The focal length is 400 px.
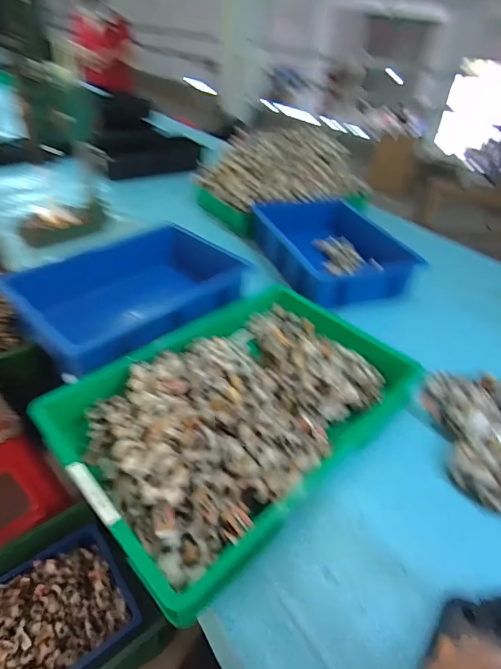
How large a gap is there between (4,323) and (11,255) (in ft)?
0.816

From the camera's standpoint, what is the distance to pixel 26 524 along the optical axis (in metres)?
1.132

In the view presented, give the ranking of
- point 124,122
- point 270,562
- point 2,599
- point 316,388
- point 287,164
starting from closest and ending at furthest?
point 270,562 → point 316,388 → point 2,599 → point 287,164 → point 124,122

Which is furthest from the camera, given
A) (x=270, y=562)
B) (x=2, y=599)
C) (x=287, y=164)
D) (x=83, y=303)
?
(x=287, y=164)

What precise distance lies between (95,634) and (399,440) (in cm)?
90.7

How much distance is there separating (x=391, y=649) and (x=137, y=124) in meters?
2.227

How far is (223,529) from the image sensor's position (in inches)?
20.42

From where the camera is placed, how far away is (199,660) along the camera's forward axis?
0.521 m

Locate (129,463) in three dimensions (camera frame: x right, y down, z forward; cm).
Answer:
(-15.6, 16.6, 51.1)

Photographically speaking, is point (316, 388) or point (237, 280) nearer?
point (316, 388)

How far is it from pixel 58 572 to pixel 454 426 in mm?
1041

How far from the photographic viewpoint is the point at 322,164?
127.2 centimetres

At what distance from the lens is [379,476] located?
0.621 m

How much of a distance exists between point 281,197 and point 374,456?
2.691ft

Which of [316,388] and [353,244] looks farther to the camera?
[353,244]

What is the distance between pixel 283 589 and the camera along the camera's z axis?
49.0 cm

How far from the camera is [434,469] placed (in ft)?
2.105

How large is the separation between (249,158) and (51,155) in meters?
0.827

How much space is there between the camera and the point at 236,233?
1.271 meters

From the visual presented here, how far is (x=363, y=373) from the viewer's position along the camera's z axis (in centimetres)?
72.9

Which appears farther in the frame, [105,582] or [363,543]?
[105,582]

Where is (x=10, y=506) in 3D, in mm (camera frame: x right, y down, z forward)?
(-770, 549, 1274)

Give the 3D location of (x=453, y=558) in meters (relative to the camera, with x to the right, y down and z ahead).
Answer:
(0.277, 0.306, 0.544)
